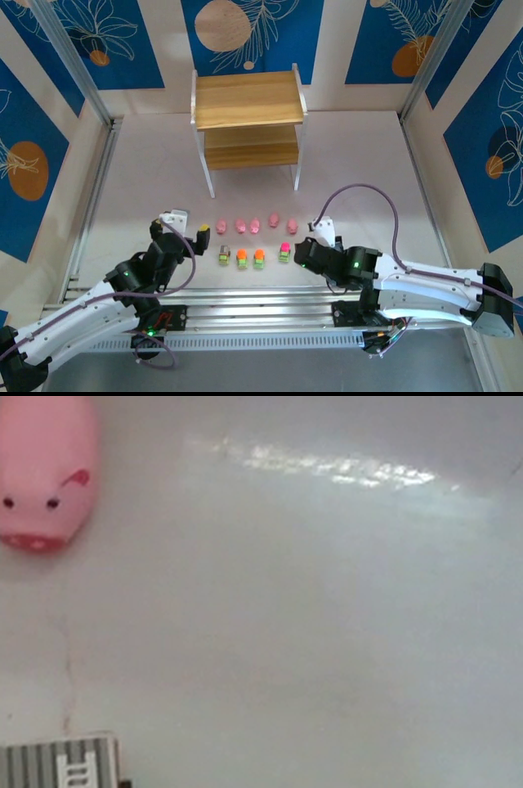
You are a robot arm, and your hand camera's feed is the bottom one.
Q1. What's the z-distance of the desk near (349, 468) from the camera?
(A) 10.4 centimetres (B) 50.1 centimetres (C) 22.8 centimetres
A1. C

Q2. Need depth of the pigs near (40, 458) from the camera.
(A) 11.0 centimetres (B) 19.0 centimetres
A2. B

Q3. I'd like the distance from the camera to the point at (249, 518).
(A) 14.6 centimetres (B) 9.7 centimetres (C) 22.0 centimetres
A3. C

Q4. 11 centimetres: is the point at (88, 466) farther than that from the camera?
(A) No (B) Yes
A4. B

